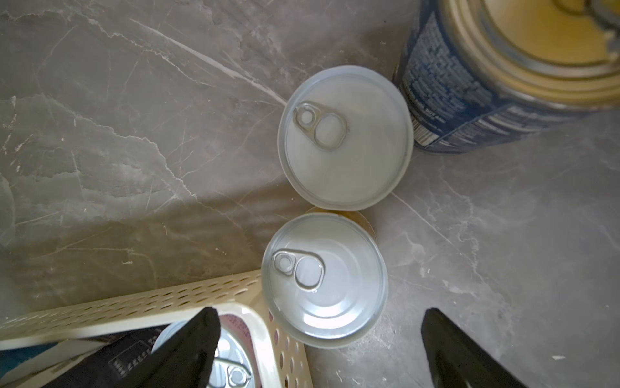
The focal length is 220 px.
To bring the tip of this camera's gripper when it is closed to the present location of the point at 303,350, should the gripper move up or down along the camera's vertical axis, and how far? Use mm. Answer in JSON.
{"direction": "down", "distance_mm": 75}

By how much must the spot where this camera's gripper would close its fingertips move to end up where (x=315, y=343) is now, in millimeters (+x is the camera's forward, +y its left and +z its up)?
(36, 0, -32)

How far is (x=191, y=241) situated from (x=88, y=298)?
141 mm

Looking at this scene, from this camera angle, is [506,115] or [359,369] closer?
[506,115]

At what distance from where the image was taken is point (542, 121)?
0.251ft

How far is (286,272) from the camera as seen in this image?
0.135 meters

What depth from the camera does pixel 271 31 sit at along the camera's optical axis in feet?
0.627

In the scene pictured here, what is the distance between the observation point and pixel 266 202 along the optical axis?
19.8 centimetres

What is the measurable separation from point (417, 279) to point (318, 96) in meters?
0.154

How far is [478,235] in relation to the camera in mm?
172

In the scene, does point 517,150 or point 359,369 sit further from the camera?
point 359,369

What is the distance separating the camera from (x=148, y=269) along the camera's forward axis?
221 millimetres

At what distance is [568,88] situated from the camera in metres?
0.066

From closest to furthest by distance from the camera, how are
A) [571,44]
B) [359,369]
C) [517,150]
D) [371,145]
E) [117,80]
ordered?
[571,44] < [371,145] < [517,150] < [359,369] < [117,80]

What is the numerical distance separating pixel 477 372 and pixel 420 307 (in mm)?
131

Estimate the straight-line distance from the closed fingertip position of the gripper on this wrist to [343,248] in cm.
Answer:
4.2

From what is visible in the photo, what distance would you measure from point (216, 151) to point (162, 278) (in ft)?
0.434

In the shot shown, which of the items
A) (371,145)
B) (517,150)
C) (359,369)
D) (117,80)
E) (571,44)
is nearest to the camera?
(571,44)

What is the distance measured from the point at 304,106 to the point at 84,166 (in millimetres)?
258

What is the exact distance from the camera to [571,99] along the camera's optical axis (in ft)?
0.217

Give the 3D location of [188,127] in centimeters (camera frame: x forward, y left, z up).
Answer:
(20.8, 12.1, 6.0)

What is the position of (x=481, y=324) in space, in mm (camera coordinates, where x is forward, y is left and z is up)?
(174, -133, -96)

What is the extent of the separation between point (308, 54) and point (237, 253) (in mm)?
178

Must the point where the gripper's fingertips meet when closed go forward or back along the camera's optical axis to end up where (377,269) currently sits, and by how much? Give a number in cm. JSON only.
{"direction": "forward", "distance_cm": 2.9}

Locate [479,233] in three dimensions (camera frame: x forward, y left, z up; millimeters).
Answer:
(172, -129, -28)

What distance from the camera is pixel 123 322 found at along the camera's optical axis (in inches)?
5.11

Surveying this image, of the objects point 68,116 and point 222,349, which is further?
point 68,116
